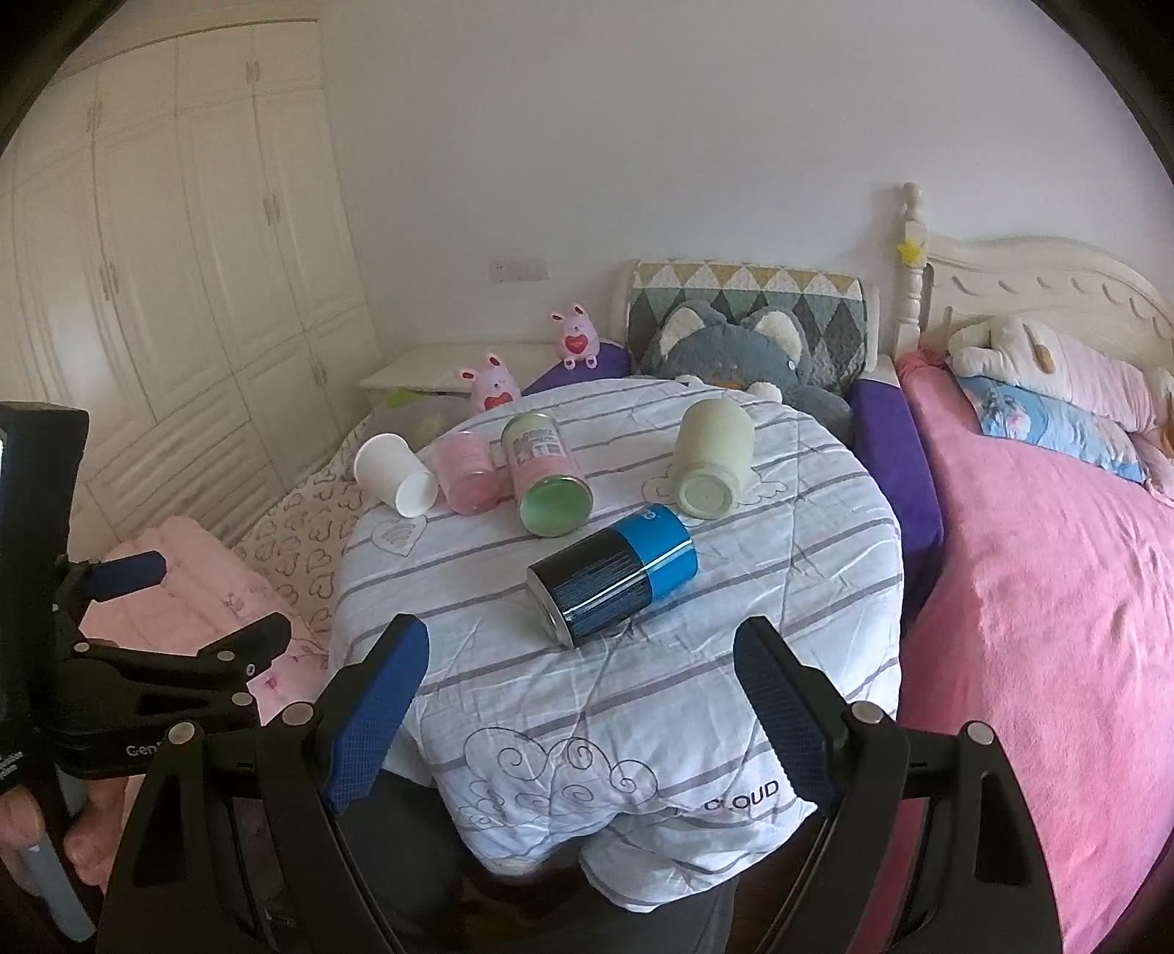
<question>Would the blue-and-black can go between two walls 2.7 centimetres apart? (Y/N)
If it isn't there, say "null".</question>
<answer>N</answer>
